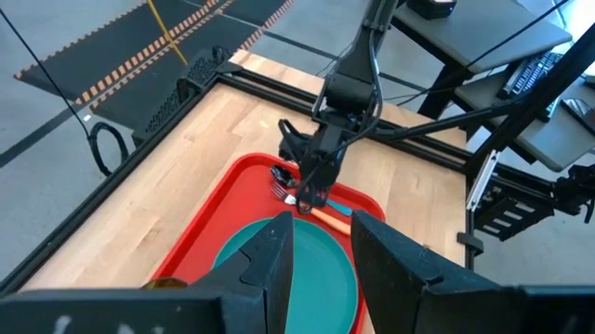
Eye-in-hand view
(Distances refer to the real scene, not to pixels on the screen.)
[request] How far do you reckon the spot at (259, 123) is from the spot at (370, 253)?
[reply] 2.4ft
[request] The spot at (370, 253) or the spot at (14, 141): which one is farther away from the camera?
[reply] the spot at (14, 141)
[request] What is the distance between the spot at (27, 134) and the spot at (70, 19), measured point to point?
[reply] 3.8ft
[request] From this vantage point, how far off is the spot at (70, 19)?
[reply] 7.3ft
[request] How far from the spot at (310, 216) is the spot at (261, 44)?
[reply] 7.2ft
